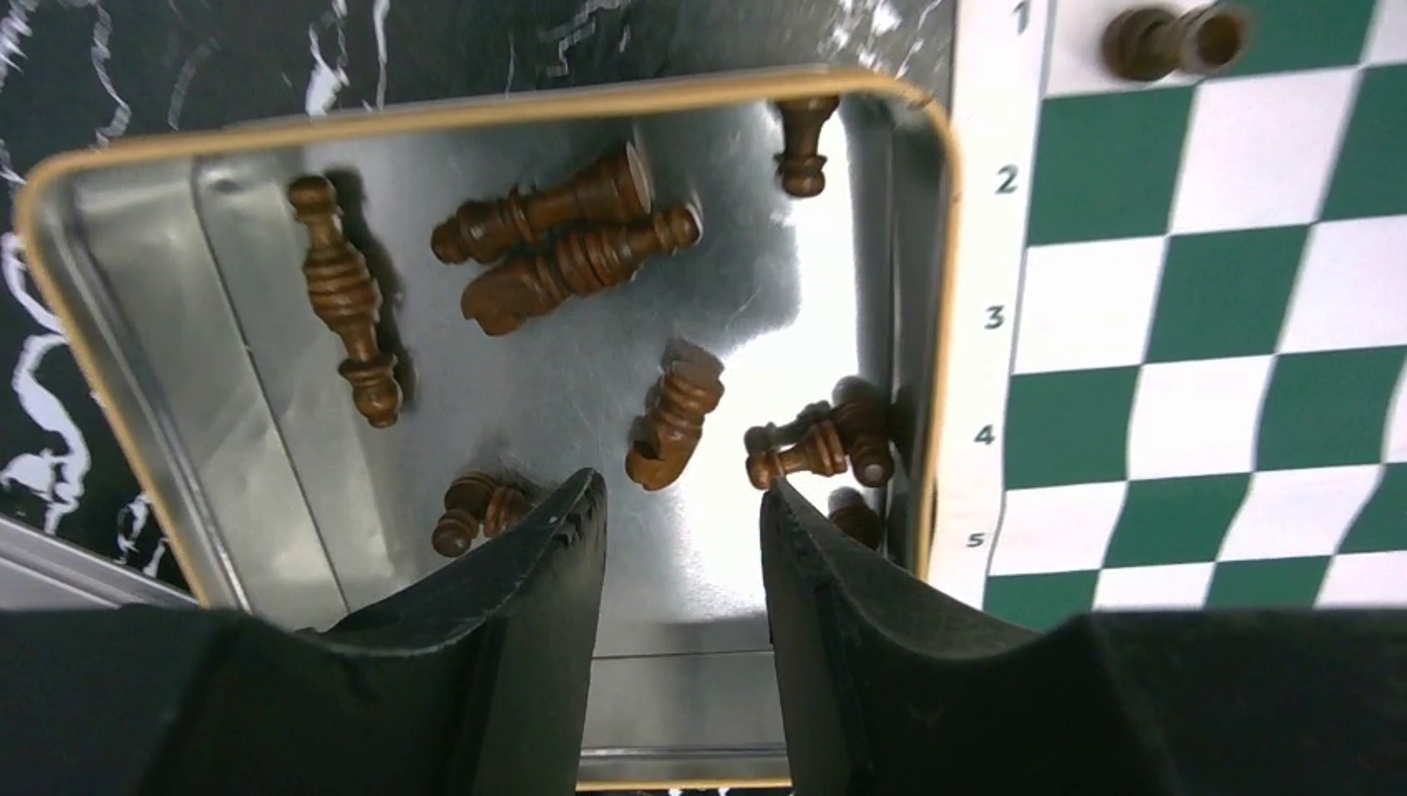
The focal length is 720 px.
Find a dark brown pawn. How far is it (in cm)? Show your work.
Pixel: (344, 294)
Endpoints: (297, 179), (395, 420)
Apparent span = sqrt((395 - 297)^2 + (420 - 179)^2) = 260 px
Real span ≈ 6.6 cm
Distance from the camera = focal length * real span / apparent span = 720 * 6.6 / 260 = 18.3 cm
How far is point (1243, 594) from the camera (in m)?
0.237
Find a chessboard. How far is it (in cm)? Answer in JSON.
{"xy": [1175, 448], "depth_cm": 21.3}
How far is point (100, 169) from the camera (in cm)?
15.1
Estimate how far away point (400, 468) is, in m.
0.221
